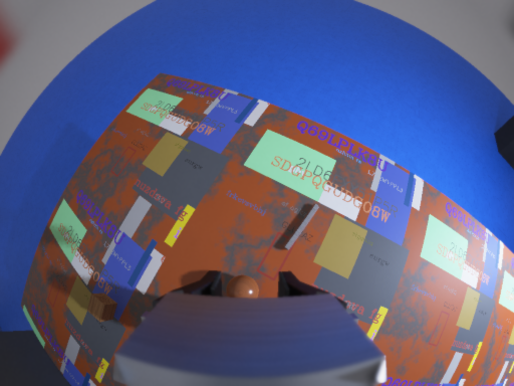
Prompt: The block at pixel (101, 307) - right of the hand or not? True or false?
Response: false

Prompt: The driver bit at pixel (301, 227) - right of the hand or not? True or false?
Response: true

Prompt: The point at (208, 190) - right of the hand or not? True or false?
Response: false

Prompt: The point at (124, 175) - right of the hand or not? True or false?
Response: false

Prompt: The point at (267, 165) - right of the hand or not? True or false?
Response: true

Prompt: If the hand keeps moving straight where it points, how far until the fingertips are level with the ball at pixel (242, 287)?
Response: 98 millimetres

